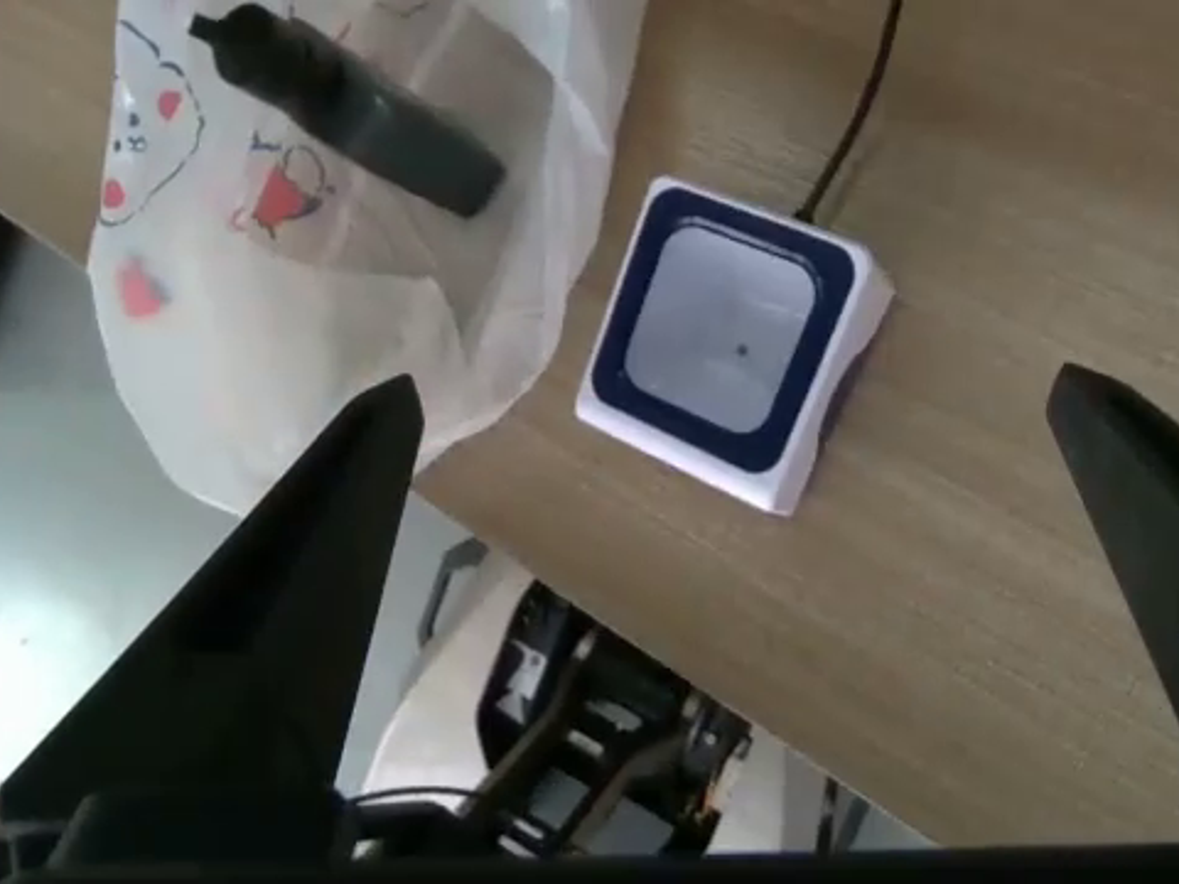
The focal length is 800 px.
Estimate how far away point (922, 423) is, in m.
0.319
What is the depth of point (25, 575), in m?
1.591
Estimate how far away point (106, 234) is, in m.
0.333
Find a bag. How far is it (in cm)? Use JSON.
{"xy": [291, 283], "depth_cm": 41.5}
